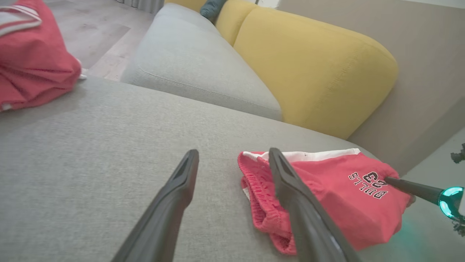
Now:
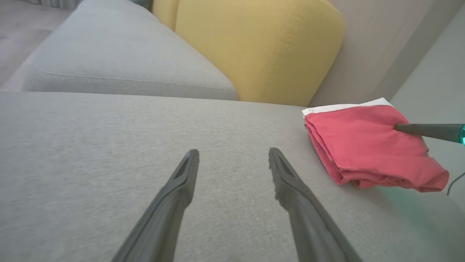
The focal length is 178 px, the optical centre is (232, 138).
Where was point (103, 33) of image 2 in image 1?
[184, 45]
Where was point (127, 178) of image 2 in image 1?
[217, 165]
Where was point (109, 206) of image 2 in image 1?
[209, 179]
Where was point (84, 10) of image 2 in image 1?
[166, 19]
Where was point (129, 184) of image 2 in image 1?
[219, 169]
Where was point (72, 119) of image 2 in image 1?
[179, 116]
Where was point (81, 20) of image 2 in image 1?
[165, 29]
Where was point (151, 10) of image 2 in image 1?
[214, 24]
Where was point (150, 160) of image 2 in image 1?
[230, 156]
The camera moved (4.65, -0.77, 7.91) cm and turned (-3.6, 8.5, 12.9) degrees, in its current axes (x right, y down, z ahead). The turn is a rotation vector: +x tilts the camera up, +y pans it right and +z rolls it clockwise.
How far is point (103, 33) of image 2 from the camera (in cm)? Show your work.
Same point in image 1: (184, 45)
Lens distortion: too large to triangulate
Depth ≈ 57.2 cm
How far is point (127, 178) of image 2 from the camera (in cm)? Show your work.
Same point in image 1: (217, 165)
Lens distortion: small
Without the rotation = (217, 165) rotated by (3.6, -8.5, -12.9) degrees = (196, 160)
Parallax in x = 196 − 127 = 69 px
Pixels from centre = 196 − 232 = -36 px
Depth = (focal length × move right − pixels from centre × move ahead) ÷ parallax = (178 × 4.65 − (-36) × 7.91) ÷ 69 = (827.7 − (-284.76)) ÷ 69 = 1112.46 ÷ 69 = 16.1 cm
